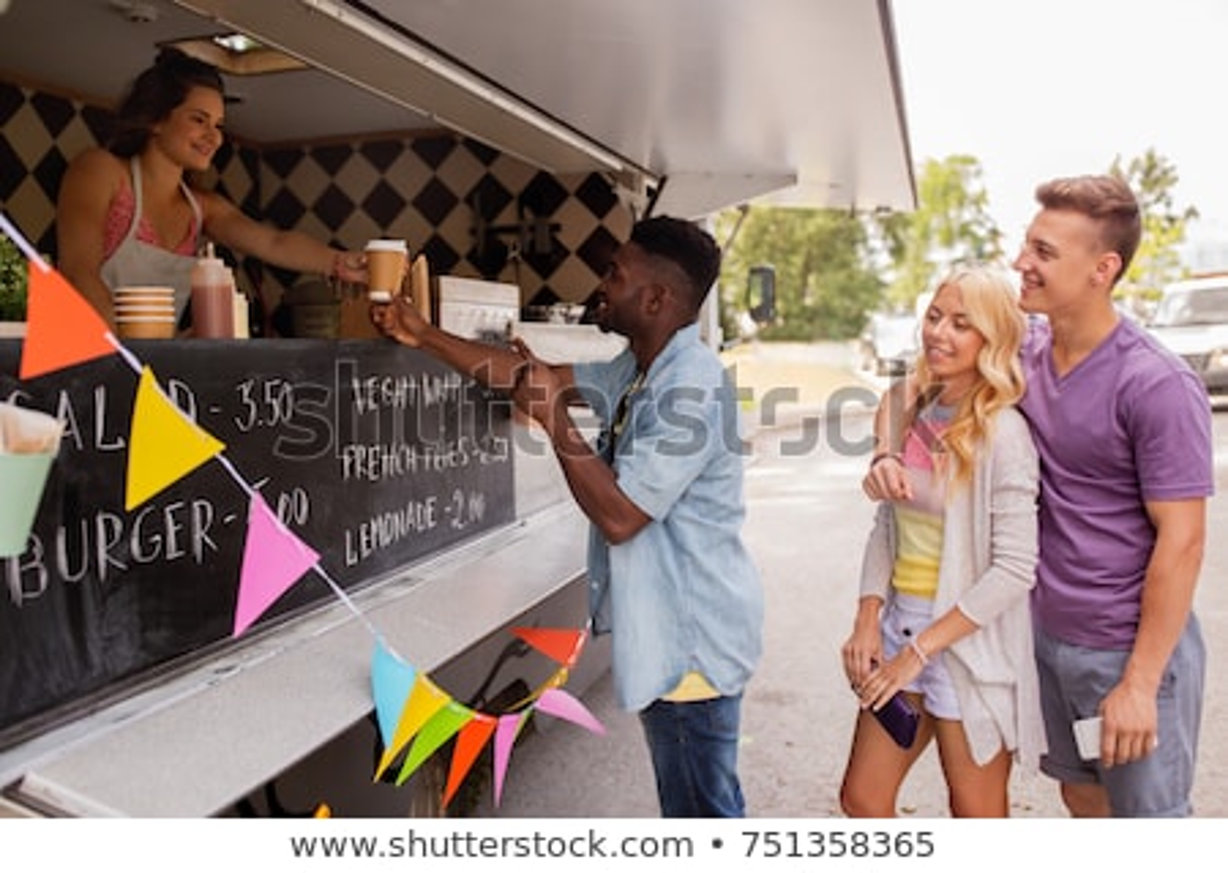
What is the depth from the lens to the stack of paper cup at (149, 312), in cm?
225.0
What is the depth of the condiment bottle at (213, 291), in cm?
251.8
